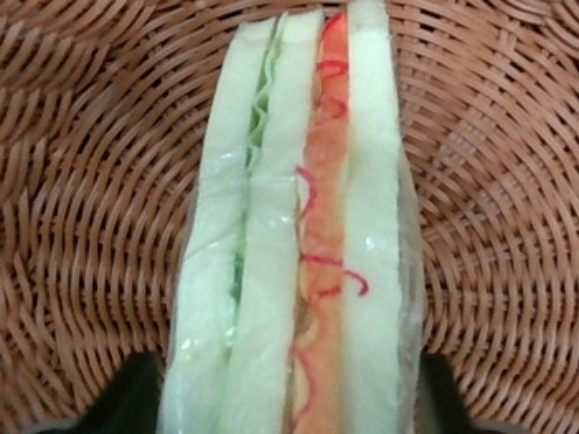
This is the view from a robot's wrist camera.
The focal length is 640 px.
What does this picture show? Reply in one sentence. A sandwich in clear wrapping, with green and orange-red fillings, is seen against a brown woven basket, with dark gripper tips at the bottom edge.
Tell me: point (284, 428) or point (12, 162), which is nearer the camera? Point (284, 428).
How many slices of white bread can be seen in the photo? Three slices
Let me know the depth of the sandwich at (294, 316). About 13.4 cm.
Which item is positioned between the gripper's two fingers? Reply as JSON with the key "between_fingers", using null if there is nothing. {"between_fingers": "wrapped sandwich"}
distance from camera to point (291, 240)? About 14.1 cm.
Is point (81, 332) or point (238, 345) the nearer one? Point (238, 345).
